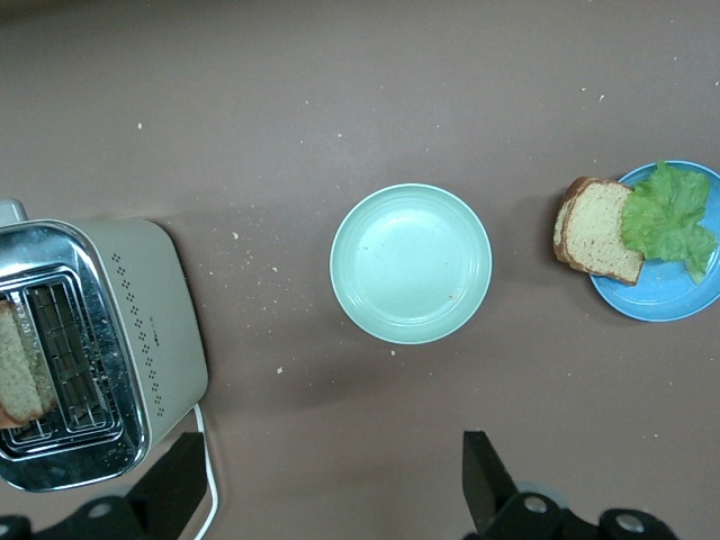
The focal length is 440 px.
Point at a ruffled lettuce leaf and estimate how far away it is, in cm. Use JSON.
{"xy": [669, 215], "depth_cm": 48.7}
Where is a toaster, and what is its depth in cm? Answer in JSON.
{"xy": [136, 326], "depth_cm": 41.3}
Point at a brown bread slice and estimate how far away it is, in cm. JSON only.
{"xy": [596, 231], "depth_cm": 49.7}
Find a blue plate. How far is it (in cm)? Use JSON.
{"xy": [664, 297], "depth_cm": 55.2}
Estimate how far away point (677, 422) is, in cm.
58.2
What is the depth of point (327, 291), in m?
0.561
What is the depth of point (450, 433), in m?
0.584
